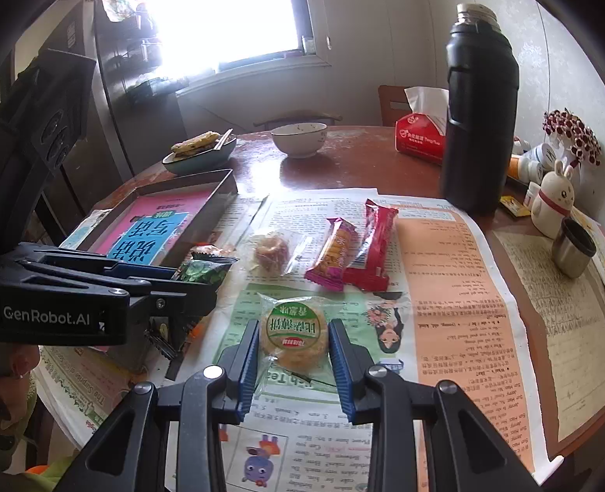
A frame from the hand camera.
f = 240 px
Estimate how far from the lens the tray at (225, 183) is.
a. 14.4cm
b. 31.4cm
b
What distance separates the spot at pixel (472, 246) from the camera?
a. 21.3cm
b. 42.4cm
a
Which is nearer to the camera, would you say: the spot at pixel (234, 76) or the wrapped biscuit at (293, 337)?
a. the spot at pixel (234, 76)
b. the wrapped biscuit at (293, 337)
b
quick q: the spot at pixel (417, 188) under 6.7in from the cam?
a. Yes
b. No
b
